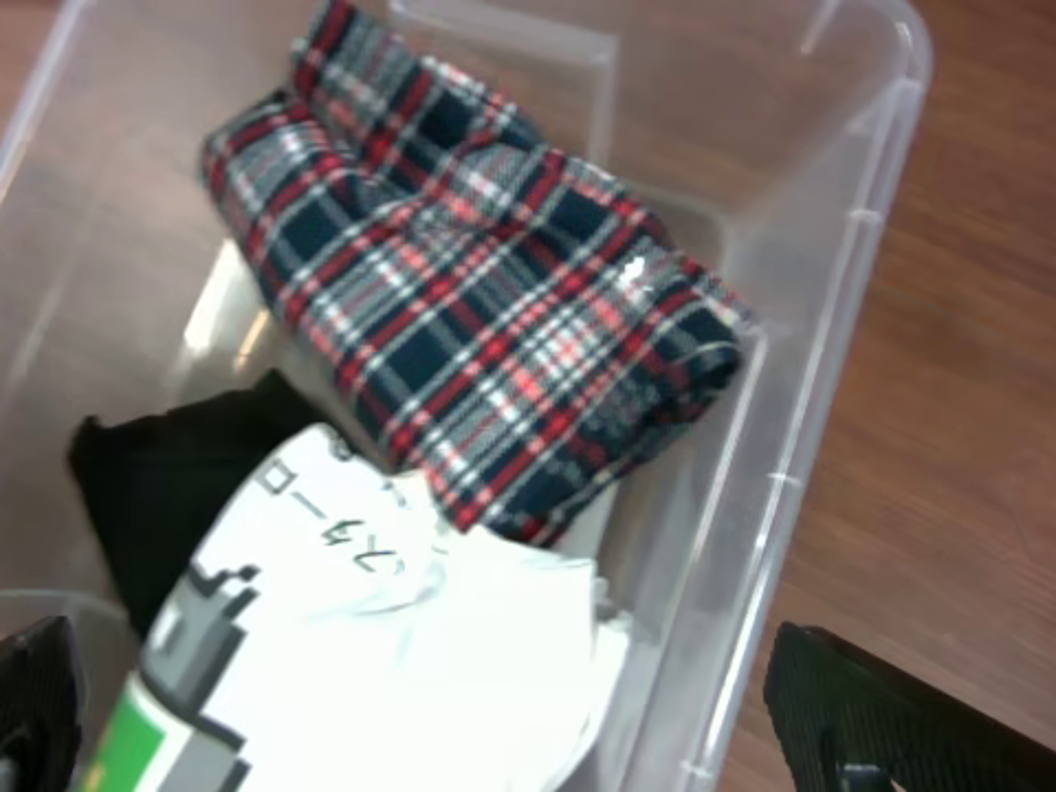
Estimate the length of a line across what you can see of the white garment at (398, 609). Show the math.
Physical span ≈ 12.1 cm
Edge pixels: (245, 609), (595, 609)
Apparent span = 595 - 245 = 350 px
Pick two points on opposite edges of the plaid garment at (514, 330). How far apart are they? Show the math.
Physical span ≈ 21.7 cm
Edge pixels: (275, 91), (644, 460)
Apparent span = √((644 - 275)² + (460 - 91)²) = 522 px
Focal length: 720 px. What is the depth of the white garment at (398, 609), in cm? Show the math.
Distance = focal length · physical span / apparent span = 720 · 12.1 / 350 = 24.9 cm
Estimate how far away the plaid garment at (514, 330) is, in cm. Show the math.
Distance = focal length · physical span / apparent span = 720 · 21.7 / 522 = 29.9 cm
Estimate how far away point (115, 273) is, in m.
0.30
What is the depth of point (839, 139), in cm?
24.3
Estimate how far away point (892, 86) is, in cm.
21.3
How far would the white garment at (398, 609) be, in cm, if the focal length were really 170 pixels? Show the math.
Distance = focal length · physical span / apparent span = 170 · 12.1 / 350 = 5.9 cm
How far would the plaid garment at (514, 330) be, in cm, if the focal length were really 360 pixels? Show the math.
Distance = focal length · physical span / apparent span = 360 · 21.7 / 522 = 15.0 cm
